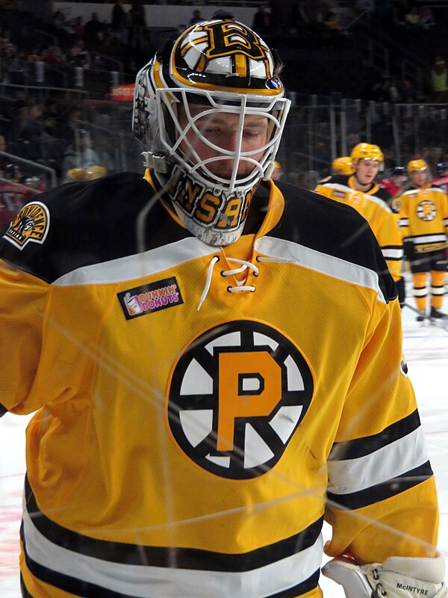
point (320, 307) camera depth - 2.20 metres
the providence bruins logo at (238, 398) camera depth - 2.15 metres
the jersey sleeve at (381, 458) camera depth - 2.34 metres
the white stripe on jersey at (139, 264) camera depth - 2.14 metres
